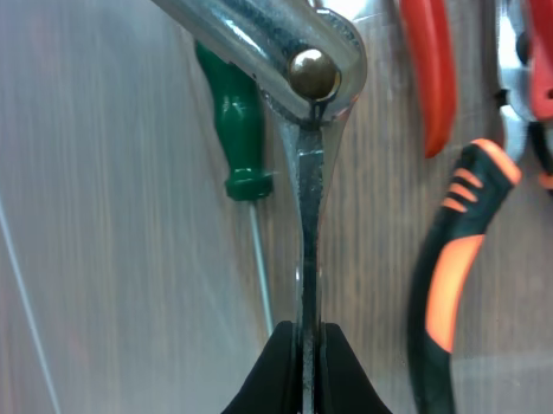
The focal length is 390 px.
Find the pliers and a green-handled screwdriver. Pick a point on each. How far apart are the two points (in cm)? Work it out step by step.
Pliers: at (541, 33), depth ≈ 10.8 cm
Green-handled screwdriver: at (238, 111), depth ≈ 12.4 cm
Offset in the image plane ≈ 9.1 cm
Depth offset = 12.4 − 10.8 = 1.6 cm
Straight-line distance = √(offset in the image plane² + depth offset²) = √(9.1² + 1.6²) = 9.2 cm
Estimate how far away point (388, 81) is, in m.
0.133
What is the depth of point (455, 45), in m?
0.130
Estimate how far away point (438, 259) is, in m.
0.122
